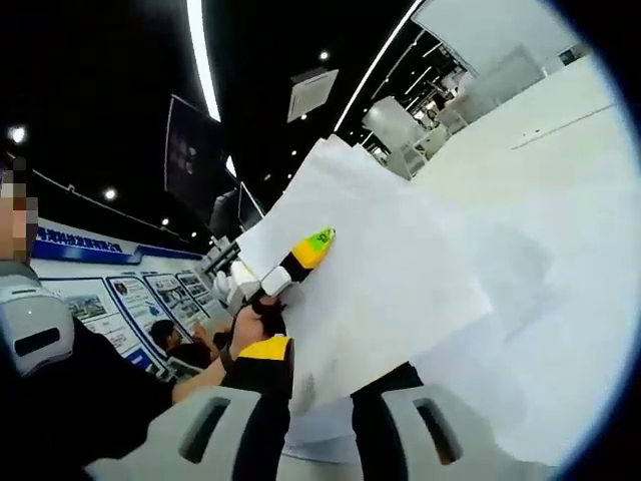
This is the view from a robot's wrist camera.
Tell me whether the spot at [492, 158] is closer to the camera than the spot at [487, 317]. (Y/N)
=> N
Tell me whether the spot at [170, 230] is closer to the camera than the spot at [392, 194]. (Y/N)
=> N
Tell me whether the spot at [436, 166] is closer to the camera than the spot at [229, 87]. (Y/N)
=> Y
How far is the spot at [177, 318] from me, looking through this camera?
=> 2044 mm
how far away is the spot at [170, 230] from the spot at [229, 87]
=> 2934 mm
